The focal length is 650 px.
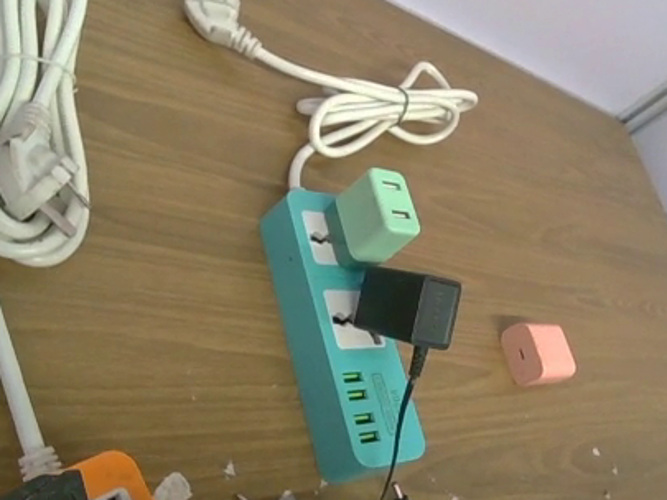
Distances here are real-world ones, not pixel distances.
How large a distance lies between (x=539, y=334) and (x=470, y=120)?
0.238 metres

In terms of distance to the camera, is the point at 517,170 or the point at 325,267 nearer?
the point at 325,267

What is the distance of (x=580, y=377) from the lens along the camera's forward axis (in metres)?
0.502

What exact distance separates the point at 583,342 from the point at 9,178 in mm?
445

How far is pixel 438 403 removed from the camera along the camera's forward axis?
39.6 centimetres

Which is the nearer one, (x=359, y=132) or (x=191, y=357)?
(x=191, y=357)

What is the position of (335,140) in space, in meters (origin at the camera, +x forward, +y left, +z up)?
(0.450, -0.002, 0.075)

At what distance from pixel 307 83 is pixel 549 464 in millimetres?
320

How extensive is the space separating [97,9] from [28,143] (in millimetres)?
146

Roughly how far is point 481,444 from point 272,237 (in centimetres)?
18.5

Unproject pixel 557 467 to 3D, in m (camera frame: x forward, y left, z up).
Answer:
(0.432, -0.155, -0.151)

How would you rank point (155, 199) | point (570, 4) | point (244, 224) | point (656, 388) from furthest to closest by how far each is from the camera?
point (570, 4) → point (656, 388) → point (244, 224) → point (155, 199)

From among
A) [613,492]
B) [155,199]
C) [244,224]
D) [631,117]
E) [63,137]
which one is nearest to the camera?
[63,137]

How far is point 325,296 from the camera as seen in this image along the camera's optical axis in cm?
34.1

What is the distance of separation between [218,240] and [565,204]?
1.344 feet

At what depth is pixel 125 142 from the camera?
355 mm

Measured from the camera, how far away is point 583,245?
0.619m

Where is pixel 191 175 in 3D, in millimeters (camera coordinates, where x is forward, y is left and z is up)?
(371, 79, 42)

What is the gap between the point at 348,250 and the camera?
0.352m

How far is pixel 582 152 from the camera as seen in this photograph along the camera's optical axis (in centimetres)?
72.8

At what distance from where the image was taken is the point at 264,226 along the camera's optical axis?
377 millimetres

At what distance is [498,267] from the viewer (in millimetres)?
509

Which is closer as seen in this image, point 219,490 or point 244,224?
point 219,490
